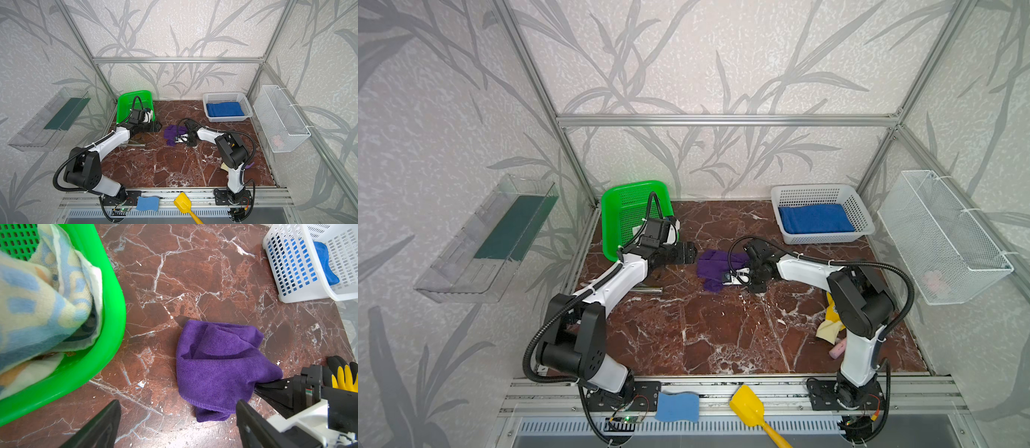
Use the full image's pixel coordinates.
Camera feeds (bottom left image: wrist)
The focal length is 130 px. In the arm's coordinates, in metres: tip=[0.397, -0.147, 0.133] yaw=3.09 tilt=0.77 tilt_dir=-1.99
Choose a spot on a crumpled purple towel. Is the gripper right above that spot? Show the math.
Crumpled purple towel: pixel (217, 363)
Going straight down, the gripper lands at: (151, 387)
Offset right in the picture ≈ 0.095 m
Offset up in the picture ≈ 0.035 m
Picture right, in the arm's axes = (cos(yaw), sin(yaw)) = (cos(3.09), sin(3.09)) = (-0.999, 0.052)
Picture up, in the arm's axes = (-sin(yaw), cos(yaw)) = (-0.052, -0.999)
Move = offset right · picture right + offset up · picture up = 0.095 · (-0.999, 0.052) + 0.035 · (-0.052, -0.999) = (-0.097, -0.030) m
Goal = tip + move = (0.397, -0.147) + (-0.097, -0.030) = (0.300, -0.177) m
Length of the move = √((-0.097)² + (-0.030)²) = 0.102 m
Lined up (within 0.02 m)? 0.102 ≥ 0.02, so no
